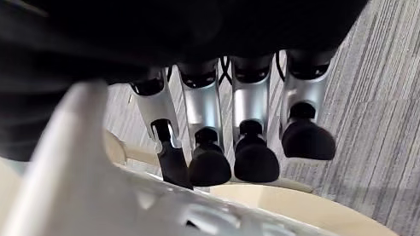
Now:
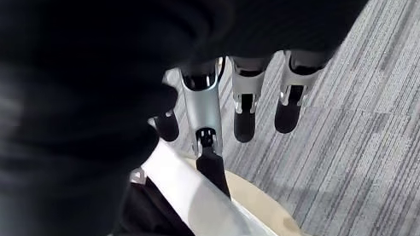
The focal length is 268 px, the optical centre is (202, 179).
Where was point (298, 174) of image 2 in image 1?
[371, 173]
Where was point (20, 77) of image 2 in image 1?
on the gripper
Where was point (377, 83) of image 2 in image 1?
out of view
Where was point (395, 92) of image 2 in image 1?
out of view
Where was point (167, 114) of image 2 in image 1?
moved
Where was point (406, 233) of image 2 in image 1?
out of view
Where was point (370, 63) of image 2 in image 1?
out of view
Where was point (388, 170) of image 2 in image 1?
out of view
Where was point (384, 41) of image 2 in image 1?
out of view
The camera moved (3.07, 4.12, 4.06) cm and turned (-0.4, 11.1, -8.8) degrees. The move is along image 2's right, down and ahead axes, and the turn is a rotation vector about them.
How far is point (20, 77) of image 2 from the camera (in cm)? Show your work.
In image 1: it moves with the camera, so can't triangulate
Estimated depth ≈ 4.2 cm
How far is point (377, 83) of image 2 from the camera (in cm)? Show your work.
In image 1: out of view, so can't triangulate
Estimated depth ≈ 55.4 cm
